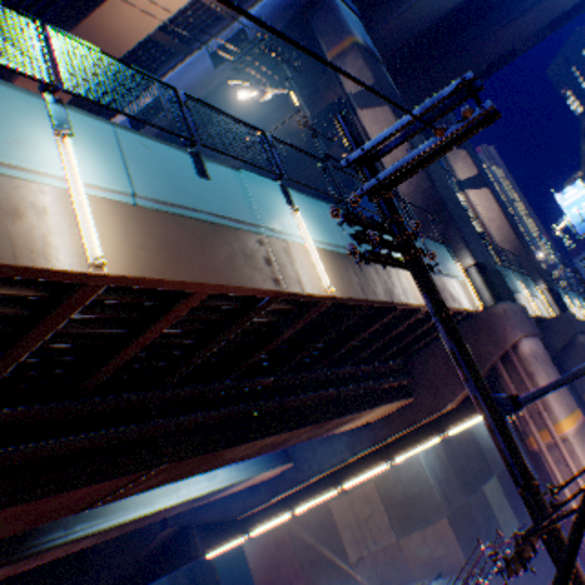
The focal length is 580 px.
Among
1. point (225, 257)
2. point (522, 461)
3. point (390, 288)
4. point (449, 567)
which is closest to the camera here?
point (522, 461)

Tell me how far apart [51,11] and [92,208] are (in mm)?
17436

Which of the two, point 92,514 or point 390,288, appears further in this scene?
point 92,514

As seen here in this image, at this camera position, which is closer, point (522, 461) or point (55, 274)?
point (522, 461)

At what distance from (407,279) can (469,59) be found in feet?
73.6

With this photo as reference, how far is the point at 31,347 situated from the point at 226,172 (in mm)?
4145

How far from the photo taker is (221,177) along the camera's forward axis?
1016 cm

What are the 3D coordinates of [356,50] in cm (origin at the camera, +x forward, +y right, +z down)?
(2314, 267, -1017)

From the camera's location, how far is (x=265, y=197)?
1106 centimetres

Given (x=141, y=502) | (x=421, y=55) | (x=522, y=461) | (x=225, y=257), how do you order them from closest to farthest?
(x=522, y=461), (x=225, y=257), (x=141, y=502), (x=421, y=55)

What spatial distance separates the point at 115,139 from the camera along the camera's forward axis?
27.6 ft

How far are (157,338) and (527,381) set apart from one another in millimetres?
12967

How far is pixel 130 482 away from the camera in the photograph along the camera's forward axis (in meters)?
11.4

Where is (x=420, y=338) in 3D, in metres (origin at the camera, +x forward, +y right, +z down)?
(19.65, 4.38, 1.47)

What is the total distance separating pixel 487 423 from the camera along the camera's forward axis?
5.74 metres

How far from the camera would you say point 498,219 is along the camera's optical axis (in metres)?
33.1

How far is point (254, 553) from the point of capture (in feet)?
119

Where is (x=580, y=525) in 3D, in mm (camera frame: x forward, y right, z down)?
(1741, 866, 689)

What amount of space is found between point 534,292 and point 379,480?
12.9 metres

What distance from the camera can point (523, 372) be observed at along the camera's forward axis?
18.6 metres

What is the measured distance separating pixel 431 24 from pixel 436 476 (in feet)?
76.9

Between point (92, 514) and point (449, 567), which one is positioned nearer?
point (92, 514)

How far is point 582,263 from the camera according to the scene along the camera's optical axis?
159ft
